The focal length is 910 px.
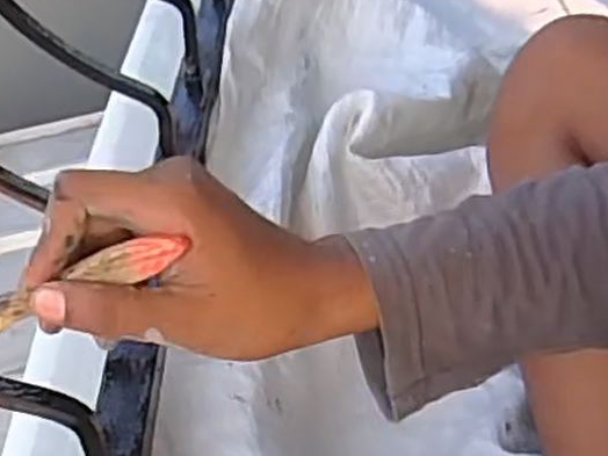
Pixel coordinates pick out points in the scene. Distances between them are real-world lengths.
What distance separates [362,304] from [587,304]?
0.360 feet

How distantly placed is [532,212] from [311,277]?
11.0cm

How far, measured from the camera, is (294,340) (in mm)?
384

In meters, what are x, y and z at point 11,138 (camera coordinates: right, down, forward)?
(-0.889, -0.271, 2.749)

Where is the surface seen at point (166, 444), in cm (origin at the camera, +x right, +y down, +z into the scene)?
(-8.3, 13.1, 54.4)

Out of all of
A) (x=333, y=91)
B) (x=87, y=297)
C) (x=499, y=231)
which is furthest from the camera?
(x=333, y=91)

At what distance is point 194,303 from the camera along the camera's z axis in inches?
14.08

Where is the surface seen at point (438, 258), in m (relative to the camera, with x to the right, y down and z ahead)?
(0.058, 0.013, 0.402)

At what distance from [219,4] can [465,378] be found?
1.612ft

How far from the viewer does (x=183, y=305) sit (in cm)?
35.6

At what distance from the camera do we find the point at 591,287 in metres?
0.42

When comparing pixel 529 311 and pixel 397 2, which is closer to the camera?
pixel 529 311

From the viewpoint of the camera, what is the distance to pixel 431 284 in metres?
0.40

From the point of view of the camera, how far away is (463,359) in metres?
0.43

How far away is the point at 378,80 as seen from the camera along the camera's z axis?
2.652 ft

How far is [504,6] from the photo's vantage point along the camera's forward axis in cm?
112.2

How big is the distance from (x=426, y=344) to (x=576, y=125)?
0.831 feet

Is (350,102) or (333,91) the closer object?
(350,102)

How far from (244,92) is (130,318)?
450 millimetres

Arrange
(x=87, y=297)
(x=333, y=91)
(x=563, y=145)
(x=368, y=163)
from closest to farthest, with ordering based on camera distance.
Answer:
(x=87, y=297)
(x=563, y=145)
(x=368, y=163)
(x=333, y=91)

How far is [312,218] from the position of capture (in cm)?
72.2

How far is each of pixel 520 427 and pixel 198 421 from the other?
0.740ft

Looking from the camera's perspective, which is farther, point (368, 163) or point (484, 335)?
point (368, 163)
